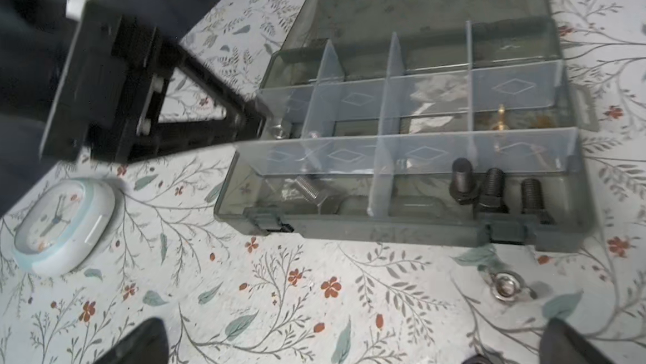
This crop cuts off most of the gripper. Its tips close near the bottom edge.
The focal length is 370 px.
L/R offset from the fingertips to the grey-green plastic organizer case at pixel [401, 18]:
5.3 centimetres to the right
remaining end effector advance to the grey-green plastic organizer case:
42.9 centimetres
